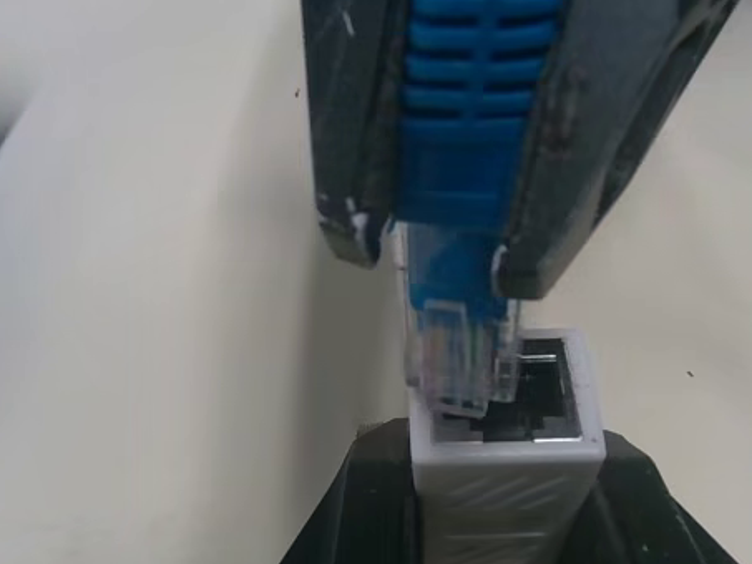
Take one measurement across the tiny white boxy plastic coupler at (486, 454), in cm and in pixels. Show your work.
Actual size ≈ 2.1 cm
Edges: (413, 462), (604, 443)
Size in the image = √((604 − 413)² + (462 − 443)²) = 192 px
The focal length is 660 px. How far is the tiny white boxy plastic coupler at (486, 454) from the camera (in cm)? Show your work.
Depth = focal length × actual size ÷ size in the image = 660 × 2.1 ÷ 192 = 7.2 cm
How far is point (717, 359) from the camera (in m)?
0.120
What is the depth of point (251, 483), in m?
0.108
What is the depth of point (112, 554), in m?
0.101
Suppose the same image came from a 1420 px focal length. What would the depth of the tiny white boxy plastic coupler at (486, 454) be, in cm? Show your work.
Depth = focal length × actual size ÷ size in the image = 1420 × 2.1 ÷ 192 = 15.5 cm
